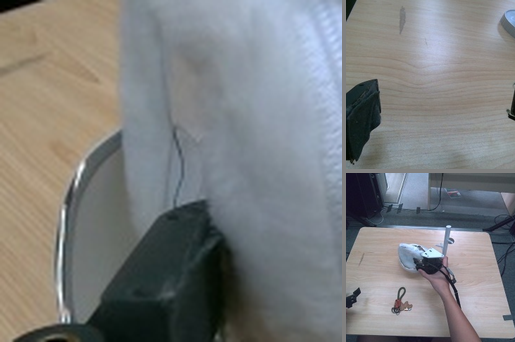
the spot at <125, 224> camera depth	18.0 cm
sensor-to-bowl seen at <79, 224> distance	16.7 cm
the pouch seen at <338, 162> depth value	6.9 cm
more distant of the spot at <304, 268> / the spot at <60, 115>	the spot at <60, 115>
the spot at <260, 179> distance from lens	7.6 cm
depth at the spot at <288, 239>	7.4 cm
the spot at <224, 136> depth value	6.9 cm
